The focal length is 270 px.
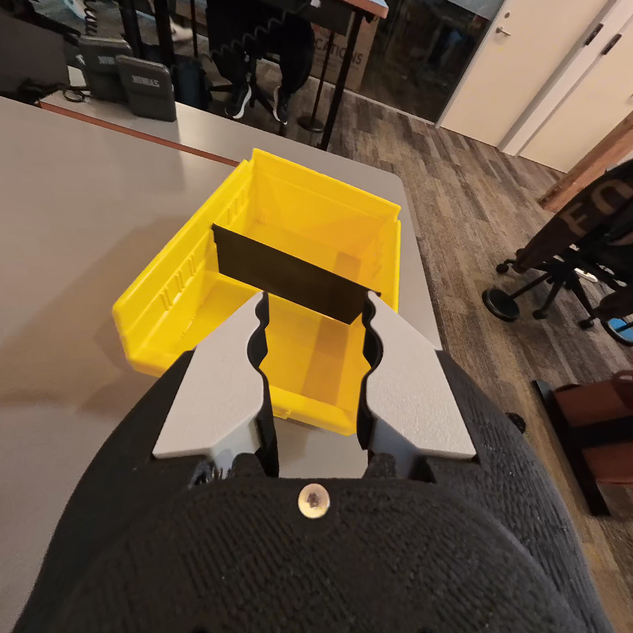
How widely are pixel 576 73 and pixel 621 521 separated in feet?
13.824

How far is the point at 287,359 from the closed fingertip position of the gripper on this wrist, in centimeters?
16.9

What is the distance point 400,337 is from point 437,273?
177.0cm

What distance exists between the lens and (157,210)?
38.3cm

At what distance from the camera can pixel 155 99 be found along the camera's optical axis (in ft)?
1.552

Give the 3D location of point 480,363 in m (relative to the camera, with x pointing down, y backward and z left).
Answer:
(0.242, -1.361, -0.840)

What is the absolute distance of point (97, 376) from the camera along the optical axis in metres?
0.248

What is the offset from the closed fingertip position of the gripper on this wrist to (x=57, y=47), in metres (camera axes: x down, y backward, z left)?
(-0.458, -0.312, 0.454)

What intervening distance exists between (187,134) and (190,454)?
2.057 ft

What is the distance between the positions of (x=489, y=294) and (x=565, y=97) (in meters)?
3.305

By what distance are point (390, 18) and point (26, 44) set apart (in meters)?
3.639

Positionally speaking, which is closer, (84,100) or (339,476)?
(339,476)

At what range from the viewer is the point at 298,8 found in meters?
1.182

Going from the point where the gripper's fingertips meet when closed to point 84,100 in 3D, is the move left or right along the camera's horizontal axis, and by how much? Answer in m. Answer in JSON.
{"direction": "left", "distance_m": 0.416}

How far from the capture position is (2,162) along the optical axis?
13.94 inches

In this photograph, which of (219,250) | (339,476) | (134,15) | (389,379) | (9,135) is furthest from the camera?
(134,15)

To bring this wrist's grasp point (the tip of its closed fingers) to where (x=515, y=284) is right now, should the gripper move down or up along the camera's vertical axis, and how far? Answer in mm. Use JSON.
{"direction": "up", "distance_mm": 211}

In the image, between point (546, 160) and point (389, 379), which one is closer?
point (389, 379)

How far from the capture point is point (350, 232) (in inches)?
16.09

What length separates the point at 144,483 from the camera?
0.056 m

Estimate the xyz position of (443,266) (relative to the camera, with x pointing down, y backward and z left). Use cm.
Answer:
(-32.8, -174.4, -83.3)

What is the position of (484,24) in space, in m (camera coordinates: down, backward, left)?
(-2.966, -2.698, -1.710)

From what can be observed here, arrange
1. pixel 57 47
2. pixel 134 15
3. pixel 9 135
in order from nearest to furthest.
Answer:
pixel 9 135 < pixel 57 47 < pixel 134 15

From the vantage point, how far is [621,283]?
1.544 meters

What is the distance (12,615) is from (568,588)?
296 millimetres

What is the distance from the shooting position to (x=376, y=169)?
64.7cm

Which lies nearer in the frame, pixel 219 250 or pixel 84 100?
pixel 219 250
